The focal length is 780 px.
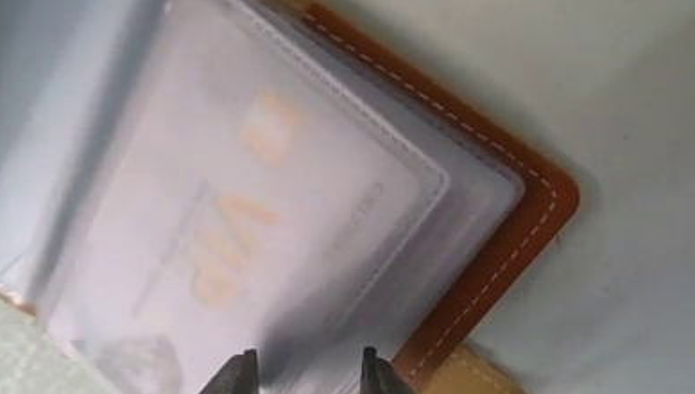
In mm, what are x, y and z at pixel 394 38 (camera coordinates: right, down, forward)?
(8, -27, 139)

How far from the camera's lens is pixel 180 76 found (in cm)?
14.2

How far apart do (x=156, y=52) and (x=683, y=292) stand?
10.3 centimetres

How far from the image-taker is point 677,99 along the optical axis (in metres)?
0.13

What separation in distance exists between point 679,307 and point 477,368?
0.128 ft

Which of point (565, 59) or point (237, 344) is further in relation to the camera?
point (237, 344)

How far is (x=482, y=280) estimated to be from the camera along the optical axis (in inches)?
5.65

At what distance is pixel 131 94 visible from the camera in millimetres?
147

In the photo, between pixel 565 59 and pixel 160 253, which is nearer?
pixel 565 59

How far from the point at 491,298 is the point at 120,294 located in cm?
7.8

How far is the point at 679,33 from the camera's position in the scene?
12.5cm

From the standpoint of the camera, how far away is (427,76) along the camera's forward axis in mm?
139

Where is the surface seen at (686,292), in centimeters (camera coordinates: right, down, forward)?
(6.0, 1.7, 13.8)

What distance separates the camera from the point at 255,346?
0.502 ft

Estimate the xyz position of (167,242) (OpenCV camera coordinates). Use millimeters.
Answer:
(-36, 9, 154)

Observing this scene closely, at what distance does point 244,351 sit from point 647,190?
81mm

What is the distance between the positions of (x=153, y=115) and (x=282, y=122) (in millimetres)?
27

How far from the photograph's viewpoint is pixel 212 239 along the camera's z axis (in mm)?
150

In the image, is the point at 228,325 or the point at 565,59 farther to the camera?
the point at 228,325

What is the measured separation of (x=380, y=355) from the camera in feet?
0.48
